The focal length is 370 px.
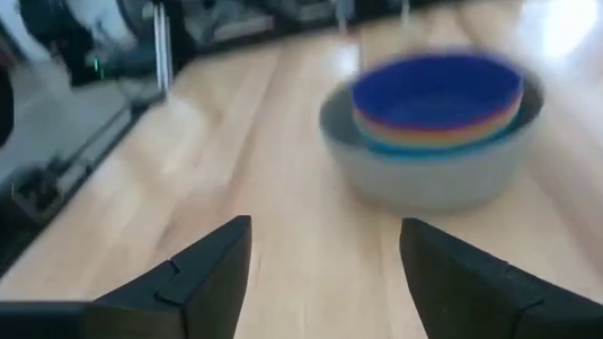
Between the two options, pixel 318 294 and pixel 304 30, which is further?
pixel 304 30

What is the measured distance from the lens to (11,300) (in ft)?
0.958

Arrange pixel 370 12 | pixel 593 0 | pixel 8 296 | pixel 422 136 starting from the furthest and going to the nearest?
pixel 370 12 → pixel 593 0 → pixel 8 296 → pixel 422 136

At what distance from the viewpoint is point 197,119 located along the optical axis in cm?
47.9

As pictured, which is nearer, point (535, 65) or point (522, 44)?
point (535, 65)

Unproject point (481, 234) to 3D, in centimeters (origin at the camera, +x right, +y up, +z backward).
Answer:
(11.5, -4.2, -23.2)

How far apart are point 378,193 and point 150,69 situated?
0.616 metres

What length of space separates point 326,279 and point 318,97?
26.1cm

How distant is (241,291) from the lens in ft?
0.307

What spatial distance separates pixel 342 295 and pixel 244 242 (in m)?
0.149

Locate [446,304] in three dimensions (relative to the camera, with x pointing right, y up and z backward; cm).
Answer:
(3.2, -3.0, -8.1)

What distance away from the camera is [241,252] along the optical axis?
0.091 m

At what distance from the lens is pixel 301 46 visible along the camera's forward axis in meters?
0.611

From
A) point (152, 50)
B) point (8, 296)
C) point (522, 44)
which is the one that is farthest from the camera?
point (152, 50)

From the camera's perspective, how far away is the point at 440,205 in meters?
0.256

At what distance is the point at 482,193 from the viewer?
0.244 m

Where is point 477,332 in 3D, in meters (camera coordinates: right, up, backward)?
(0.034, -0.031, -0.070)

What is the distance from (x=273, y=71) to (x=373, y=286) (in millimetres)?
402

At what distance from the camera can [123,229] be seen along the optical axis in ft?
1.084

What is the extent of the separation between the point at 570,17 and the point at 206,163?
0.472 m

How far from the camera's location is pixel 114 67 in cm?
74.2

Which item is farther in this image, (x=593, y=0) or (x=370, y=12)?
(x=370, y=12)

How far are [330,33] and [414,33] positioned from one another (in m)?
0.152
